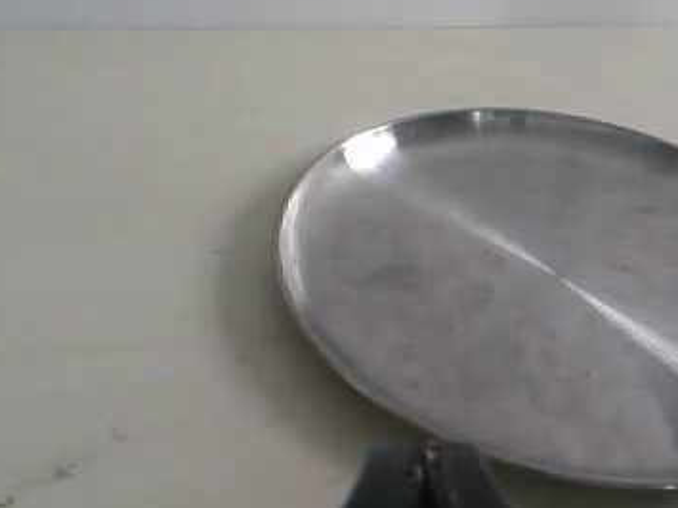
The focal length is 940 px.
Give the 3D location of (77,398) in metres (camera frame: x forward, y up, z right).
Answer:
(0.352, -0.052, -0.095)

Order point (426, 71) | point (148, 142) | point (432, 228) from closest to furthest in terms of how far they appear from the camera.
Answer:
point (432, 228), point (148, 142), point (426, 71)

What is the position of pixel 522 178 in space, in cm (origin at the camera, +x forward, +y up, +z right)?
(48.7, 4.0, 9.6)

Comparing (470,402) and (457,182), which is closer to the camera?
(470,402)

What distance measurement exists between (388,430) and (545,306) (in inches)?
4.08

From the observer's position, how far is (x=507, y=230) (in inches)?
17.72

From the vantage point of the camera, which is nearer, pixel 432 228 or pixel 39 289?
pixel 39 289

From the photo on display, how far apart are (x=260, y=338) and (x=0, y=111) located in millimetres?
220

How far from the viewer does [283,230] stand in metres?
0.417

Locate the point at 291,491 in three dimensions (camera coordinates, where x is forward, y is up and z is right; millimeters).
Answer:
(322, -81, -16)

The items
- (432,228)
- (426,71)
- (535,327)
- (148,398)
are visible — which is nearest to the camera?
(148,398)

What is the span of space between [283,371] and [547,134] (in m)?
0.225

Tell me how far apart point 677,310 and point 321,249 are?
0.161 meters

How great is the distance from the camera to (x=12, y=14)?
582mm

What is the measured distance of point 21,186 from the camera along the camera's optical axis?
457 mm

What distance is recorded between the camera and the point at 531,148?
50.5 centimetres

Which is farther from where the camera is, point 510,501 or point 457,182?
point 457,182

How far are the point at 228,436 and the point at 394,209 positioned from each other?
0.161 metres

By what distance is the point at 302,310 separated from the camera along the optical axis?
380 millimetres

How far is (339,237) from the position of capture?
43.3cm

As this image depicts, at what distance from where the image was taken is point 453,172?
48.3cm

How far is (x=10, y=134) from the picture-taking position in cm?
49.1

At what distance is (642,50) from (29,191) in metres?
0.407
